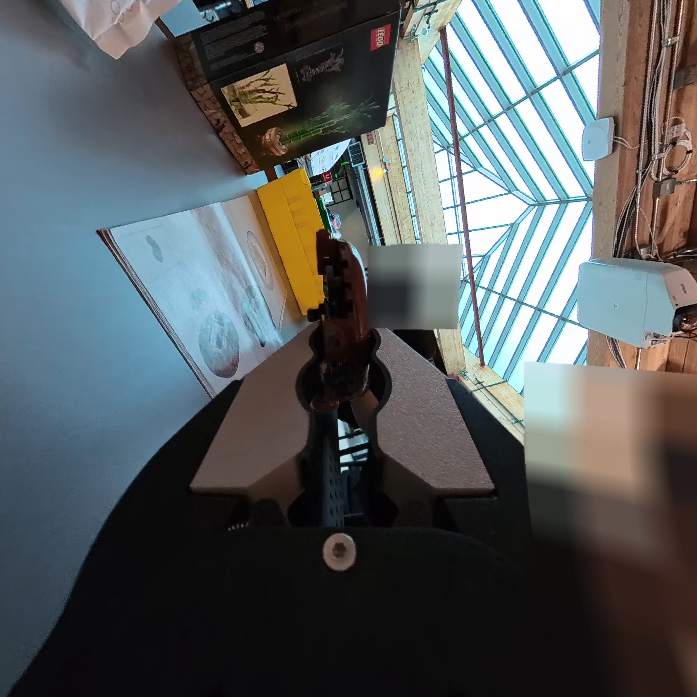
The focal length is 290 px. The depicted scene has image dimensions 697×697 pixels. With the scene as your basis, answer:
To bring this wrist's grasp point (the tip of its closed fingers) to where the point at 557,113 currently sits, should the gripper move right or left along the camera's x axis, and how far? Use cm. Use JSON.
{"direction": "right", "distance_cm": 348.3}

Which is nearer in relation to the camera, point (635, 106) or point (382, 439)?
point (382, 439)

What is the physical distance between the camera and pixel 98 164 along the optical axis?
0.521 ft

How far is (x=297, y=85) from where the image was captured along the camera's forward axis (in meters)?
0.38

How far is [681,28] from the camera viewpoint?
1746 mm

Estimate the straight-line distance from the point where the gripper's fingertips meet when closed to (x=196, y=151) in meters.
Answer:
0.30

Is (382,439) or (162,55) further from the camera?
(162,55)

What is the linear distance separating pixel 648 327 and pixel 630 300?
205mm

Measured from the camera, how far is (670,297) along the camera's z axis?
169.5cm

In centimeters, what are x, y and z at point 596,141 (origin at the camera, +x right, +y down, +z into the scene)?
(177.9, -148.7, 210.0)

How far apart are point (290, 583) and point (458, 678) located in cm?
2.6

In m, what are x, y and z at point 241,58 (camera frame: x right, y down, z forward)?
(-0.123, -0.335, 0.339)

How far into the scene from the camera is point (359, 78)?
1.344ft

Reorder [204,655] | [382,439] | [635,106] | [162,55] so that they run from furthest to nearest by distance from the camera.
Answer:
[635,106] > [162,55] > [382,439] > [204,655]

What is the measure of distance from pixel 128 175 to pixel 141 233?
0.134ft

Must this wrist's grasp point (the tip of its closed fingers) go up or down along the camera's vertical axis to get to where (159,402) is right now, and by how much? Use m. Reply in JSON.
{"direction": "down", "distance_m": 0.042}

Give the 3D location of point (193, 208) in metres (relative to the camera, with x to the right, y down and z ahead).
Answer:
(-0.139, -0.125, 0.263)

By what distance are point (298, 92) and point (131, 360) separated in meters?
0.43

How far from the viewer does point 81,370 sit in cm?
11.6

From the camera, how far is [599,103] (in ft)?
6.75

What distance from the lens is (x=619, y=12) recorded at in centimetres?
179.3

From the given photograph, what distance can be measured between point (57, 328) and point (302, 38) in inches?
16.47

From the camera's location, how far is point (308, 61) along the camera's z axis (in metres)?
0.36

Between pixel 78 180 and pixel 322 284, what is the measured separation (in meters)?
0.49

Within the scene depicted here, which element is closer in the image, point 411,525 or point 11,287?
point 411,525

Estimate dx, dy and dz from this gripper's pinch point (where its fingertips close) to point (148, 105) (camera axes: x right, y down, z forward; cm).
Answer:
(-16.1, -18.1, 8.3)

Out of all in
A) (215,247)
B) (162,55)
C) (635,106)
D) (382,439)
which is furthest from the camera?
(635,106)
